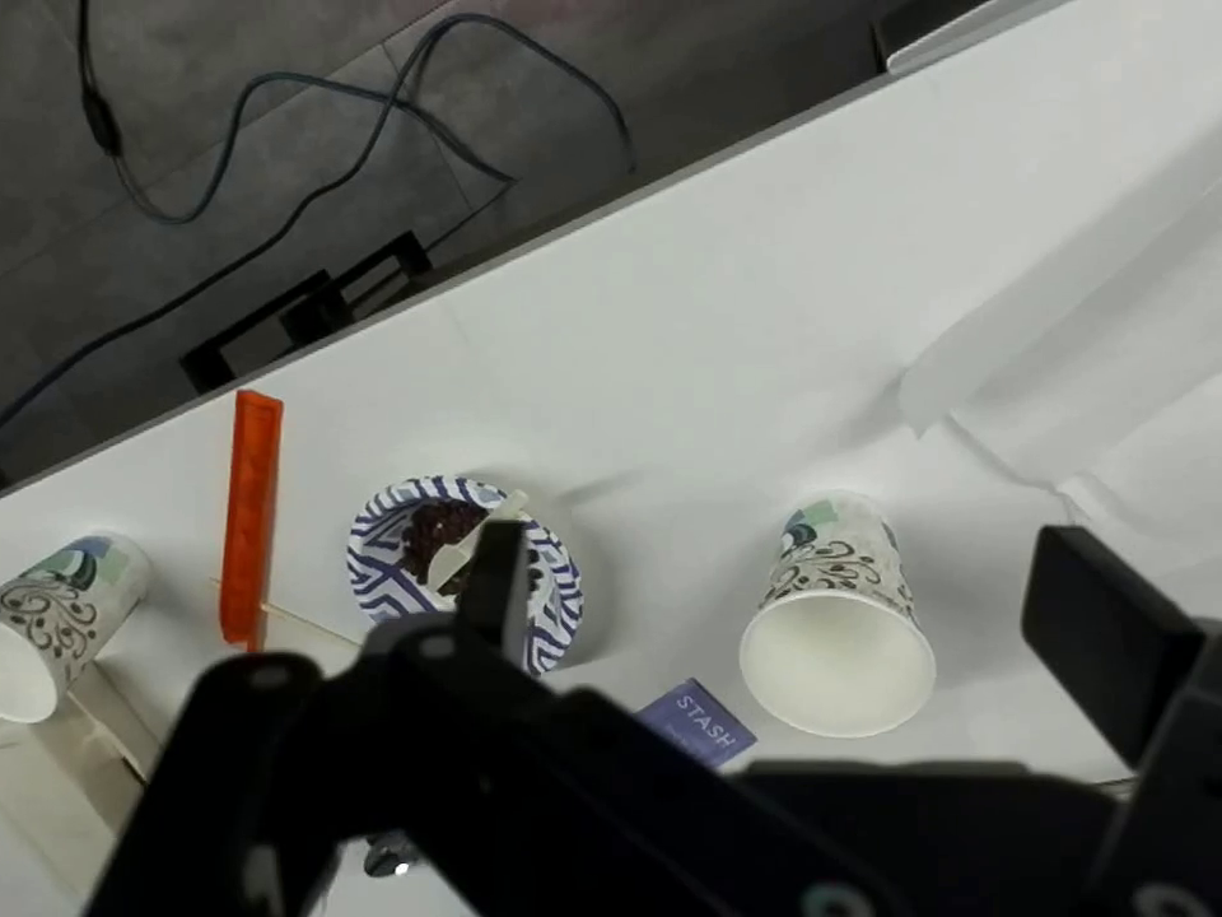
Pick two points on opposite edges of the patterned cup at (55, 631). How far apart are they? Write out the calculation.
Physical span ≈ 7.6 cm
Opposite edges: (22, 574), (80, 673)
Span in pixels = sqrt((80 - 22)^2 + (673 - 574)^2) = 115 px
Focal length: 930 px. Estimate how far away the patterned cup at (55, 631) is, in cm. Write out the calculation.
Depth = focal length * physical span / span in pixels = 930 * 7.6 / 115 = 61.5 cm
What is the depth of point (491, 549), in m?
0.144
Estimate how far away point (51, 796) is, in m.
0.718
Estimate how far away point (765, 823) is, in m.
0.077
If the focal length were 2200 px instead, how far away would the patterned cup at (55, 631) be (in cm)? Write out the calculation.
Depth = focal length * physical span / span in pixels = 2200 * 7.6 / 115 = 145.4 cm
